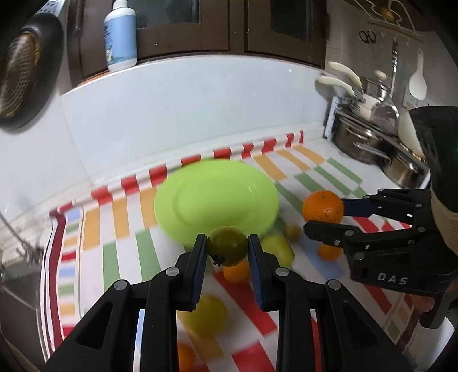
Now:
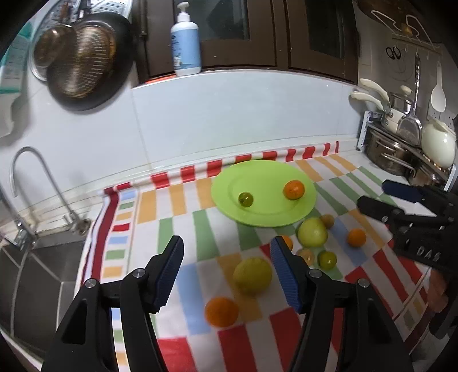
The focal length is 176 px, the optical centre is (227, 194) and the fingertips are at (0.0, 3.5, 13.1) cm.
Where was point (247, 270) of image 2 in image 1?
[200, 311]
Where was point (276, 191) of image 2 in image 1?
[230, 198]
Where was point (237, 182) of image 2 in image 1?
[183, 192]
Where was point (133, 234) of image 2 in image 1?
[80, 264]
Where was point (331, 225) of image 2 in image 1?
[298, 236]
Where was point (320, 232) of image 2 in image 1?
[284, 253]
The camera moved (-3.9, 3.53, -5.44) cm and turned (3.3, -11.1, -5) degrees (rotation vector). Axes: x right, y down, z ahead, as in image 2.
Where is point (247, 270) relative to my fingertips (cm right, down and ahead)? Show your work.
Match in image 1: (200, 311)
Lens distortion: too large to triangulate
Estimated depth ≈ 19.2 cm
Right of the camera ≈ 2.4 cm
Down from the camera ≈ 8.9 cm
Offset = (right, down, depth) - fingertips = (2.4, 8.9, 19.2) - (0.0, 3.5, 13.1) = (2.4, 5.4, 6.1) cm
Would closing now pinch that exact spot? no
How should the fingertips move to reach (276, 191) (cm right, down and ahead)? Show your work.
Match in image 1: (230, 198)
Lens distortion: small
Without the rotation = (230, 198) rotated by (-3.3, 11.1, 5) degrees = (264, 210)
Disparity in y = 210 - 191 = 19 px
Pixels from centre = 210 - 194 = 16 px
Depth = (focal length · move down - pixels from centre · move ahead) / disparity = (176 · 3.53 - 16 · (-5.44)) / 19 = (621.28 - (-87.04)) / 19 = 708.32 / 19 = 37.3 cm
Right of the camera ≈ 10.9 cm
Down from the camera ≈ -0.7 cm
Offset = (right, down, depth) - fingertips = (10.9, -0.7, 37.3) - (0.0, 3.5, 13.1) = (10.9, -4.2, 24.2) cm
Would closing now pinch that exact spot? no
